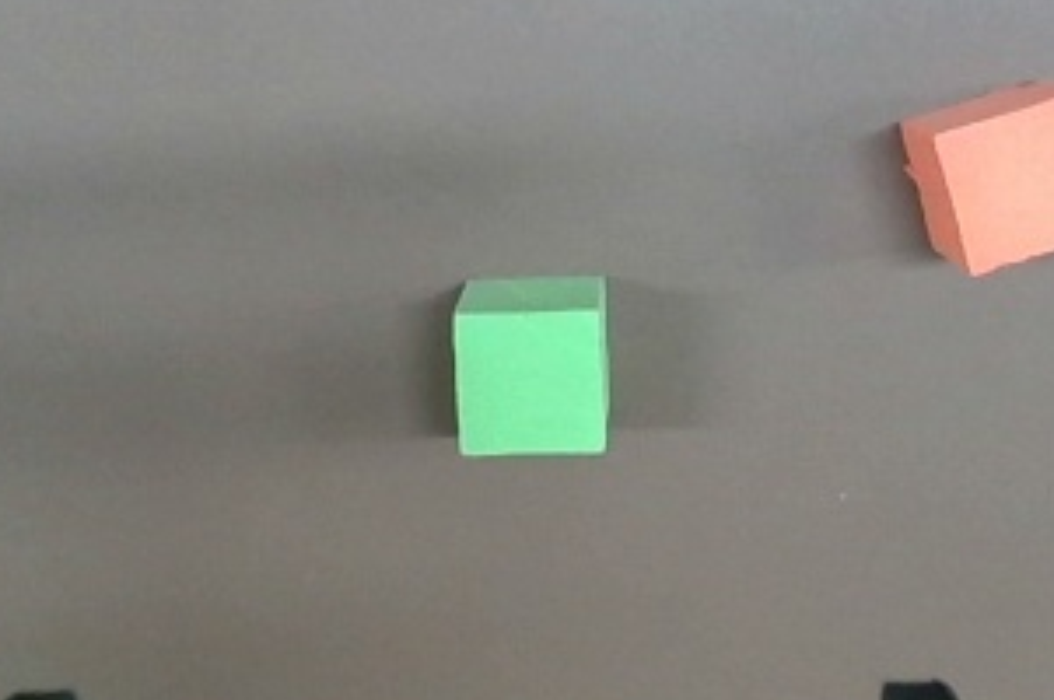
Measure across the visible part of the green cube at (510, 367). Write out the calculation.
Real size ≈ 6.1 cm
Opposite edges: (453, 367), (607, 367)
Size in the image = 607 − 453 = 154 px
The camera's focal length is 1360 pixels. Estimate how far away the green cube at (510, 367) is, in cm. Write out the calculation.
Distance from the camera = focal length × real size / size in the image = 1360 × 6.1 / 154 = 53.9 cm
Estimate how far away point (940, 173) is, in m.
0.529
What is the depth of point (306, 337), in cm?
60.0
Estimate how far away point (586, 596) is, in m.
0.618
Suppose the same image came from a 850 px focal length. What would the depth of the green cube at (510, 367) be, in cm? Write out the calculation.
Distance from the camera = focal length × real size / size in the image = 850 × 6.1 / 154 = 33.7 cm
